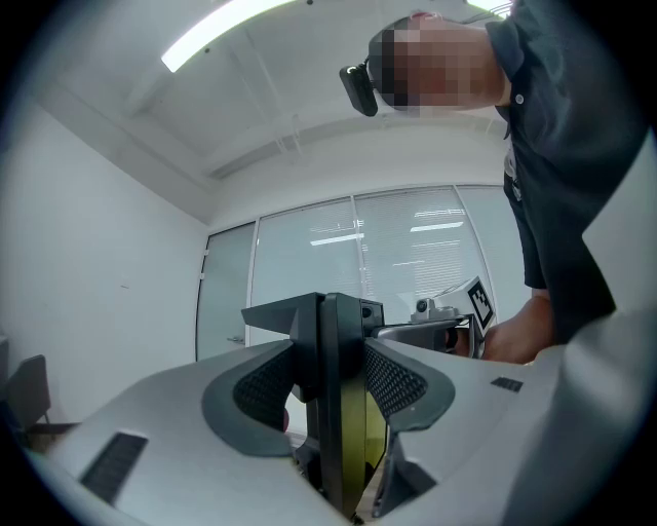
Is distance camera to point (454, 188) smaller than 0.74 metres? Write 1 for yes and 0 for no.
0
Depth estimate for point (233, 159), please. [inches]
Approx. 71.3 inches.
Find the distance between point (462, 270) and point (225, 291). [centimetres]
Approx. 230.6 centimetres.
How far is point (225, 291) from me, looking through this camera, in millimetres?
Approx. 1548 millimetres.
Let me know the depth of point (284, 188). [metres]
Approx. 1.734 metres.
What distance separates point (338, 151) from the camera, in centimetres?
Approx. 171.5 centimetres.
